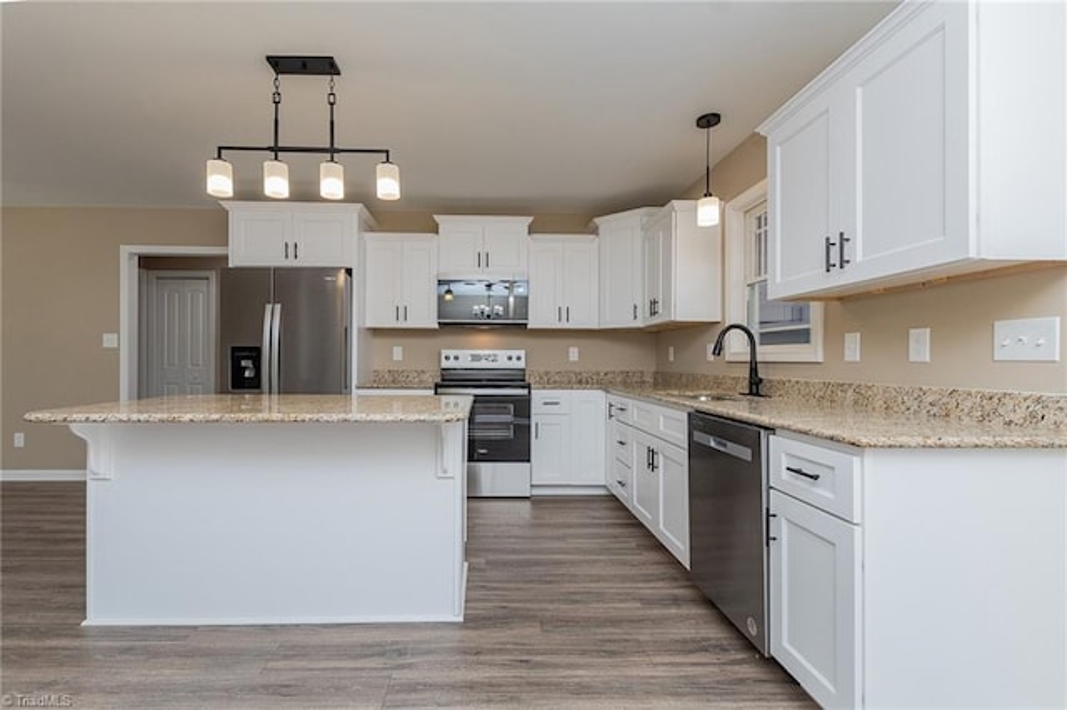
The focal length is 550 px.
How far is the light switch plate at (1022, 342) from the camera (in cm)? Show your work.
Edges: (993, 339), (1060, 339)
Real size ≈ 19.4 cm
Size in pixels = 1060 - 993 = 67 px
Distance from the camera = focal length × real size / size in pixels = 550 × 19.4 / 67 = 159.3 cm
